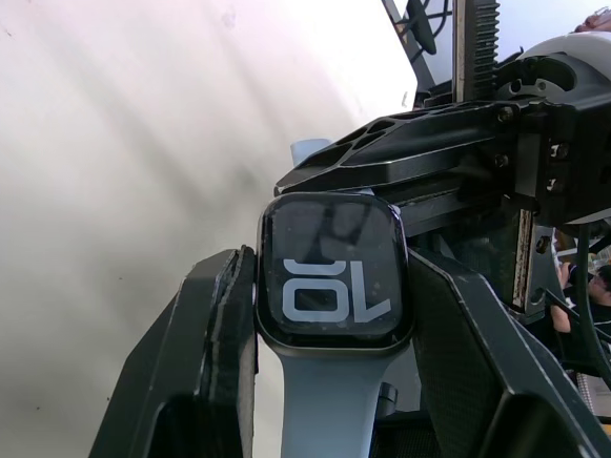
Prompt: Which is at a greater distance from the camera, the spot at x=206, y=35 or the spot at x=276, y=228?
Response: spot at x=206, y=35

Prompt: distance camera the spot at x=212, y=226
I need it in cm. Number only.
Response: 17.6

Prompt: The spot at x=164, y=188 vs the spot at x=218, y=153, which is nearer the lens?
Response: spot at x=164, y=188

